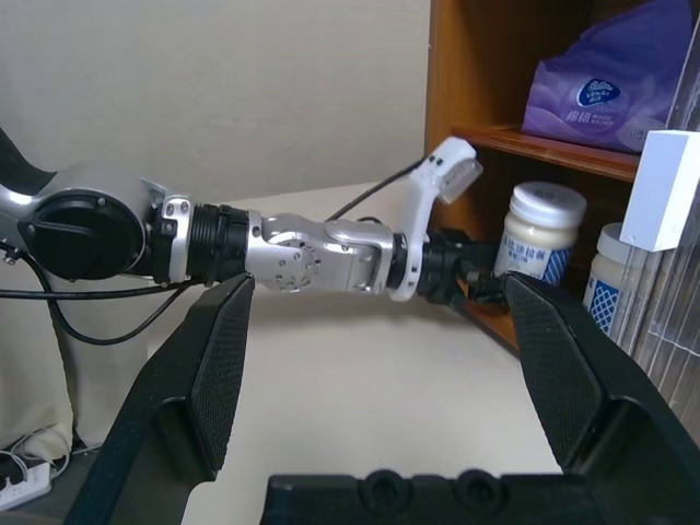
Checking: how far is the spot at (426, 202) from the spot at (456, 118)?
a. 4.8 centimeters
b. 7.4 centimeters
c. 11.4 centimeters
c. 11.4 centimeters

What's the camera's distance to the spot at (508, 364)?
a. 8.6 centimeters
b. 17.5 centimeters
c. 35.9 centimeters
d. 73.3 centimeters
c. 35.9 centimeters

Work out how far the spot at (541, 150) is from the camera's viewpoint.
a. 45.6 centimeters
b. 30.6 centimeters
b. 30.6 centimeters

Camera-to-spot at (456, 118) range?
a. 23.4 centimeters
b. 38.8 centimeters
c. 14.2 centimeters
b. 38.8 centimeters

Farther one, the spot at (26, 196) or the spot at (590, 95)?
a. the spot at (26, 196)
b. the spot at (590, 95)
b. the spot at (590, 95)

